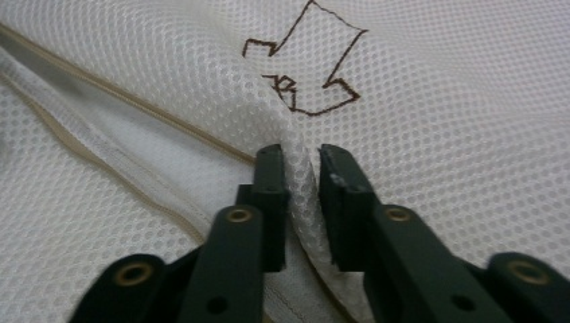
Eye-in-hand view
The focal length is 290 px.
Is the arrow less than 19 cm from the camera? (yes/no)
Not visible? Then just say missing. Yes.
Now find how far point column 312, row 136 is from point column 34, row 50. 12.0 cm.
